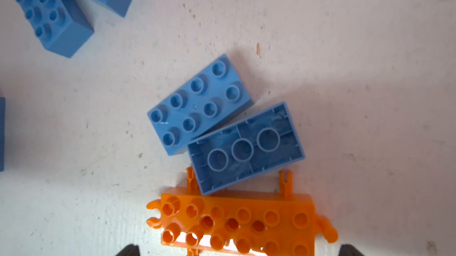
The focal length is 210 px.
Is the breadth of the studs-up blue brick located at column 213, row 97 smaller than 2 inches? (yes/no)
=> Yes
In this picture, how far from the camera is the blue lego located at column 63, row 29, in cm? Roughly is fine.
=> The camera is 16 centimetres from the blue lego located at column 63, row 29.
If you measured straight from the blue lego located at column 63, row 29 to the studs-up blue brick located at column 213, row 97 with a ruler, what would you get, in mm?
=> I get 126 millimetres.
